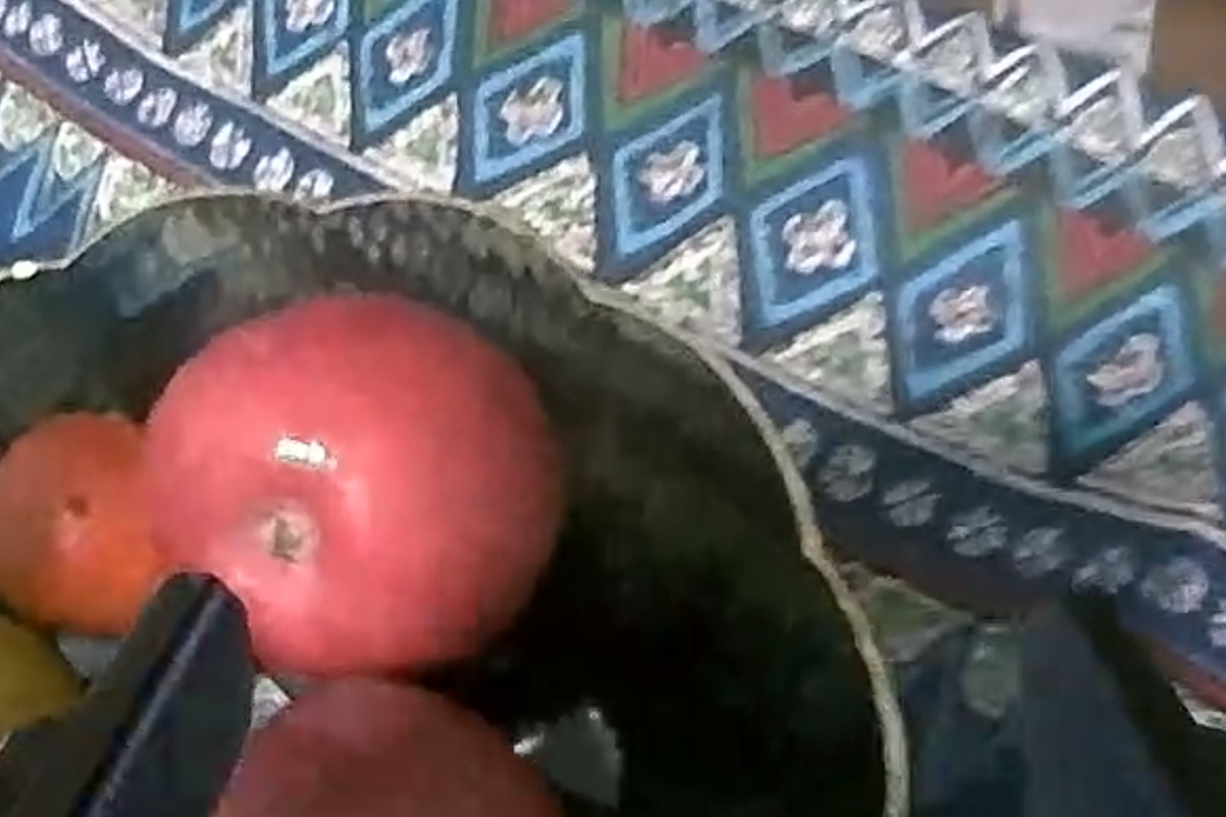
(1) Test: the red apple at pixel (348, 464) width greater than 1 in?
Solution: yes
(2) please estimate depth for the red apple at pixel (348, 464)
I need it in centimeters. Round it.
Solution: 21
